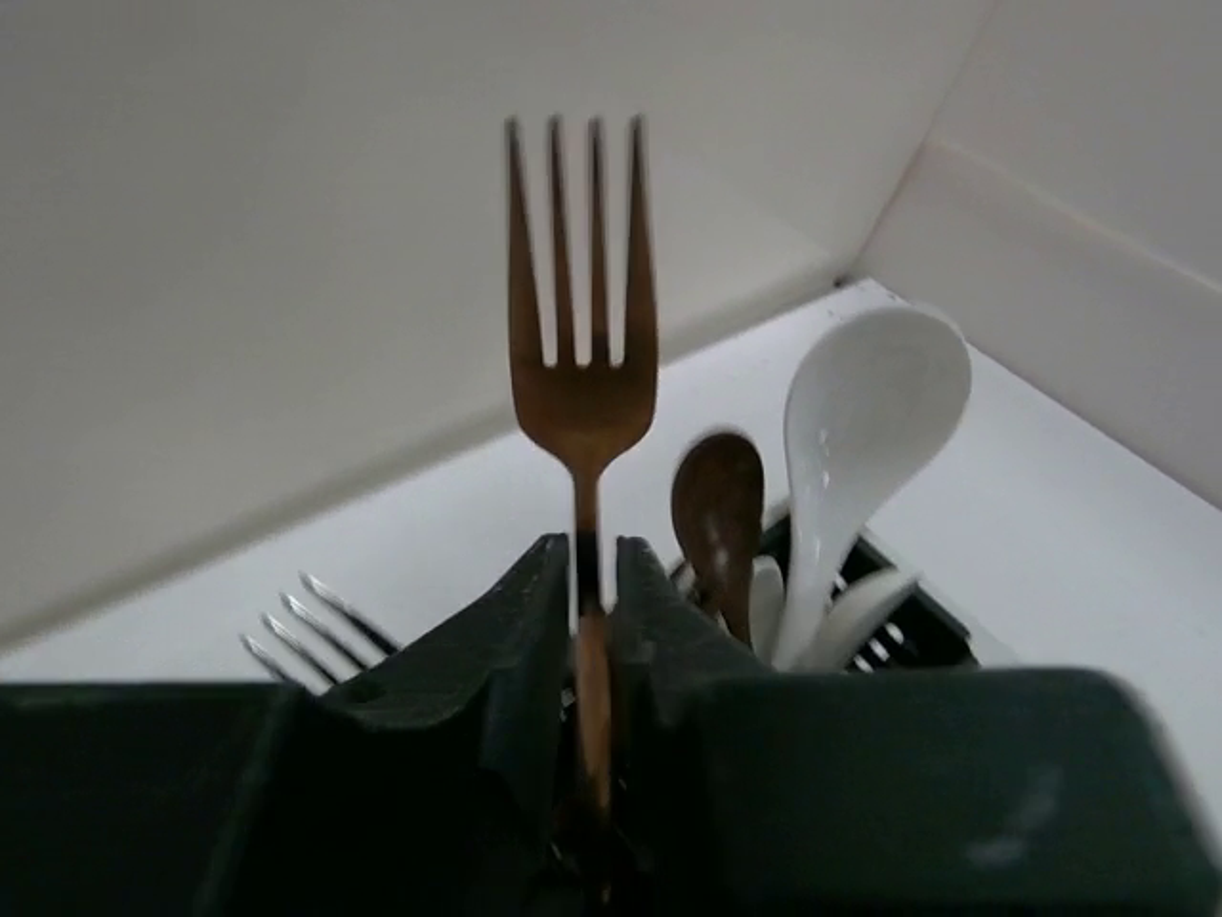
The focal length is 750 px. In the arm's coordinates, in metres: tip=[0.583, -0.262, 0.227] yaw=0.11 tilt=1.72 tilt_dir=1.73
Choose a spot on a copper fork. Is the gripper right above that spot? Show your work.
Copper fork: pixel (583, 375)
Spot straight below the gripper: (465, 902)
Gap right in the picture ~ -0.006 m, after correcting for the viewing angle (in raw pixels, the point is right of the landing spot)
Gap up in the picture ~ 0.025 m
Picture right, in the arm's axes = (cos(yaw), sin(yaw)) = (cos(0.11), sin(0.11)) = (0.994, 0.110)
Picture up, in the arm's axes = (-sin(yaw), cos(yaw)) = (-0.110, 0.994)
Move = gap right * picture right + gap up * picture up = -0.006 * (0.994, 0.110) + 0.025 * (-0.110, 0.994) = (-0.009, 0.024) m
Goal = tip + move = (0.583, -0.262) + (-0.009, 0.024) = (0.574, -0.238) m
Length of the move = sqrt((-0.009)**2 + 0.024**2) = 0.026 m
Lined up (within 0.02 m)? 0.026 >= 0.02, so no
